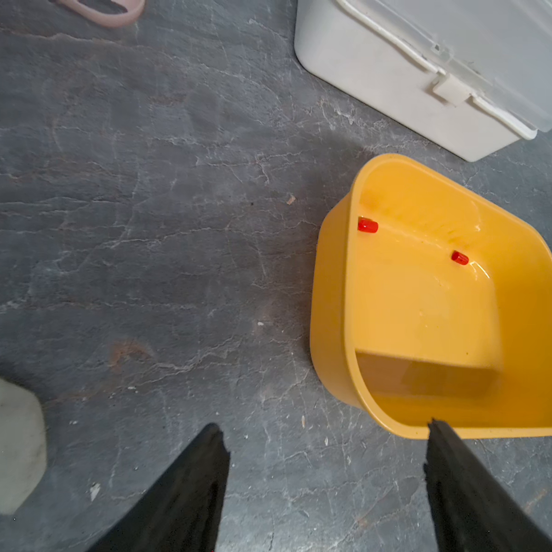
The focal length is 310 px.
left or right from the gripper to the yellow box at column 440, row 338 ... Right.
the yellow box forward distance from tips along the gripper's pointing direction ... 160 millimetres.
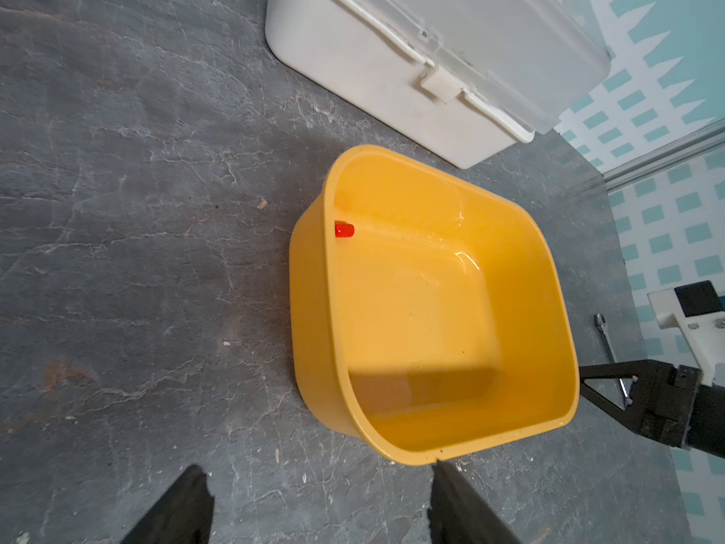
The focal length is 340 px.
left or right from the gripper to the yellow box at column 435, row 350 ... Right.
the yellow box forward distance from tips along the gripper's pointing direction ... 167 millimetres.
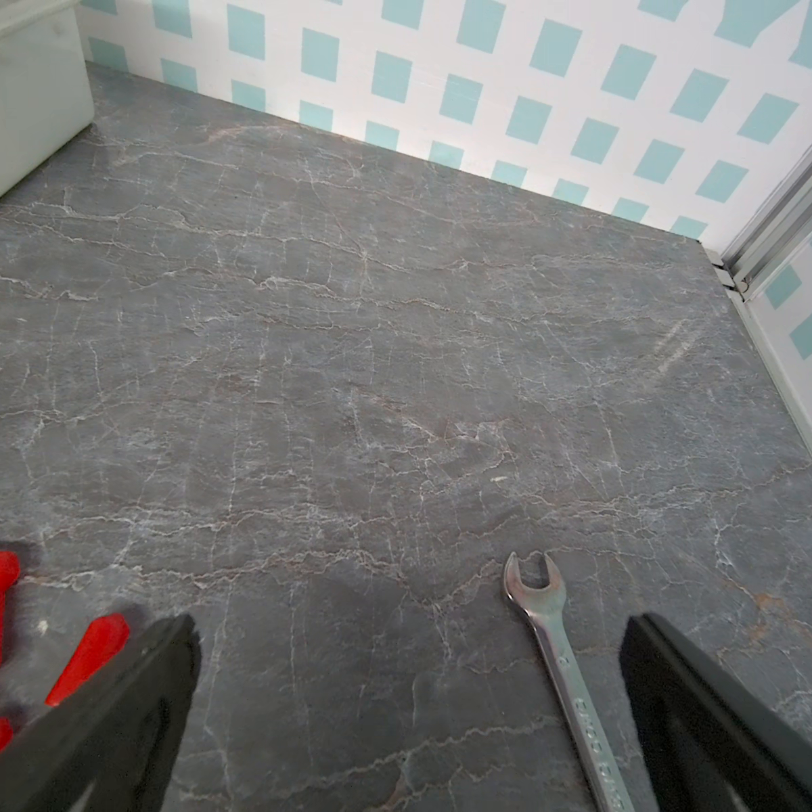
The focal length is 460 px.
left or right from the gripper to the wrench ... Right.
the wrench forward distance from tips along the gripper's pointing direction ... 64 millimetres.
